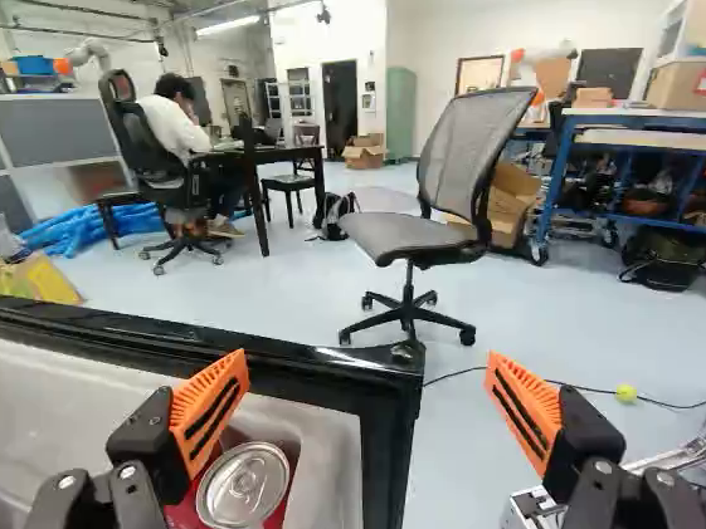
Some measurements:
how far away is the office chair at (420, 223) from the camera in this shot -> 4.4 ft.
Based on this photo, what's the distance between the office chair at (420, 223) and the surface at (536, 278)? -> 3.9 ft.
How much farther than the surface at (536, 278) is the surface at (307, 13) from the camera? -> 15.8 ft.
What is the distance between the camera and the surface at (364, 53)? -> 21.8 ft.
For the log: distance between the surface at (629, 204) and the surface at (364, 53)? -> 21.1 ft.
